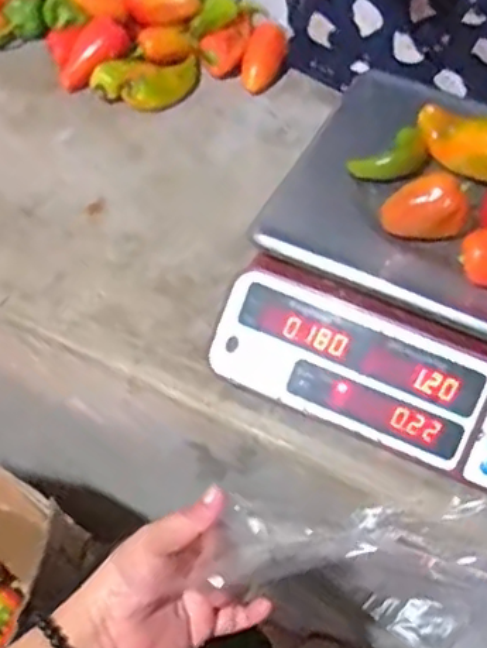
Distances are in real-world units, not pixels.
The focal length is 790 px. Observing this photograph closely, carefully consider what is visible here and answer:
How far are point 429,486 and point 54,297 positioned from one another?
35.9cm

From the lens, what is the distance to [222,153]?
32.12 inches

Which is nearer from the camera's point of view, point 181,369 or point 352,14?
point 181,369

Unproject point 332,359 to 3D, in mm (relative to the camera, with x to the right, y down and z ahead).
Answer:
(67, 27, 595)

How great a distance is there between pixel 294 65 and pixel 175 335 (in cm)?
35.7

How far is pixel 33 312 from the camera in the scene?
70.2 cm

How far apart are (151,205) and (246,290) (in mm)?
208

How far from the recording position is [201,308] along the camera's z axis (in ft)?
2.310

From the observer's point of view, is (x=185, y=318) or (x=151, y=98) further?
(x=151, y=98)

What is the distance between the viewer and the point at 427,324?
57.2 cm

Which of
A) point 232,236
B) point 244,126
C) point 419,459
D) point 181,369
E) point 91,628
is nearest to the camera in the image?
point 91,628

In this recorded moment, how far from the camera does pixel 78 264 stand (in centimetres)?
73.3

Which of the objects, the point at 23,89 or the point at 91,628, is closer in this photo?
the point at 91,628

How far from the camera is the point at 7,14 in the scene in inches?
35.63

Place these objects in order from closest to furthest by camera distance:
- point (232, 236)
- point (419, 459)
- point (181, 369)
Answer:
point (419, 459)
point (181, 369)
point (232, 236)

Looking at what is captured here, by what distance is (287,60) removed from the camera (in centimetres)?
87.8

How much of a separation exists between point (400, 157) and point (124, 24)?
0.409m

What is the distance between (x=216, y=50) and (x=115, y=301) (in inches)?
12.42

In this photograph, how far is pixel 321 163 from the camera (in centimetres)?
65.4

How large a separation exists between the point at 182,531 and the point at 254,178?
41.6 cm

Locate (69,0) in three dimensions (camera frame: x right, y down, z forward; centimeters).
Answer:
(-17.9, -33.5, 89.0)

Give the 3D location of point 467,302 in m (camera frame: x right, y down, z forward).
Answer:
(0.166, -0.016, 0.580)

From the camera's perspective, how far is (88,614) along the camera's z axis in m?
0.452
